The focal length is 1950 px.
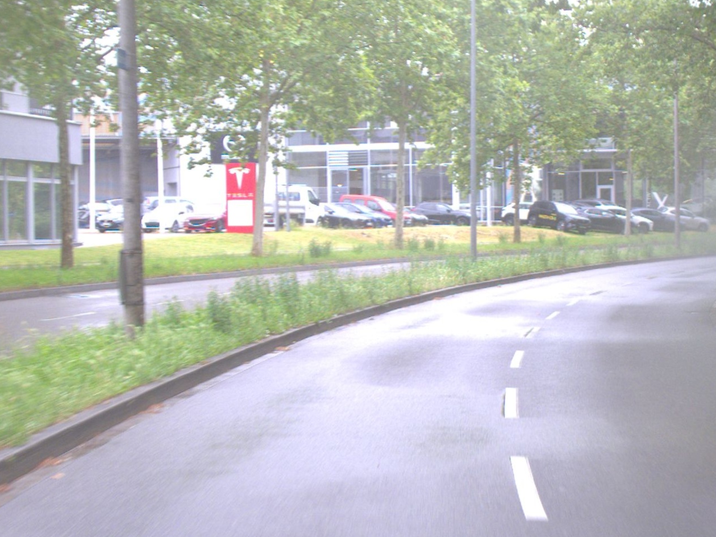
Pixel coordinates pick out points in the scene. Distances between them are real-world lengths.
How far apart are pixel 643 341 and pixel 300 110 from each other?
142 feet

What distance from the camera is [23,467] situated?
1152cm

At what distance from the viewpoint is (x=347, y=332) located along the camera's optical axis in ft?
88.2

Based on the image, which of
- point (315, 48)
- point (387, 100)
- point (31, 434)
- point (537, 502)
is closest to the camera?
point (537, 502)

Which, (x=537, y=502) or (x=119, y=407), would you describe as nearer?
(x=537, y=502)

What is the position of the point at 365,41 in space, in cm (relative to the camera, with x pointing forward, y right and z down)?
(6446, 24, -748)

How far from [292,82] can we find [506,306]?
24.8 metres

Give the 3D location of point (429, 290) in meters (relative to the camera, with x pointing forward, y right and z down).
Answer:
(39.85, 1.46, 0.45)

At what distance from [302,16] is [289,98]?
4.78 meters

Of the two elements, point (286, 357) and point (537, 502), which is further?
point (286, 357)

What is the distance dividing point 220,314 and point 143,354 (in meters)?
6.30

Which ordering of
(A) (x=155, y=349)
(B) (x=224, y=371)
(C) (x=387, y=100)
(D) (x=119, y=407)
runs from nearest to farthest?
(D) (x=119, y=407) < (A) (x=155, y=349) < (B) (x=224, y=371) < (C) (x=387, y=100)

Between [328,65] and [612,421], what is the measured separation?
162ft

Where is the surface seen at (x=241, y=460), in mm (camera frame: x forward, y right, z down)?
(12454, -742, 1221)

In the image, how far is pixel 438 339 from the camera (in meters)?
25.9

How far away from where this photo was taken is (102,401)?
1467 centimetres

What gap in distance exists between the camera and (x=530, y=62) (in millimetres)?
79312

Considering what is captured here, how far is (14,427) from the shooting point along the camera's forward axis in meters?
12.1

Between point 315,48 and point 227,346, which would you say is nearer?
point 227,346

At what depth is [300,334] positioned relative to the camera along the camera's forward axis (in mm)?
25433

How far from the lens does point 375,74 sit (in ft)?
217

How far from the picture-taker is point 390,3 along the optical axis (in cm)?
6079

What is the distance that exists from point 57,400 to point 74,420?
0.53 metres
